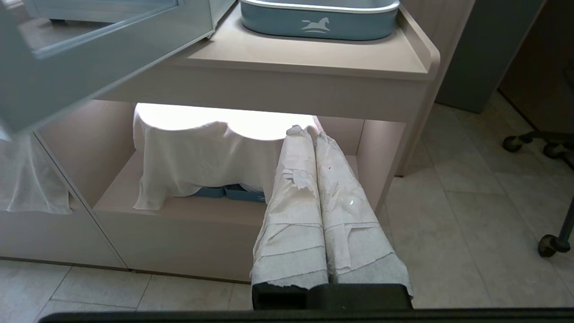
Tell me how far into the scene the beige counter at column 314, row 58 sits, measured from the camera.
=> Around 516 millimeters.
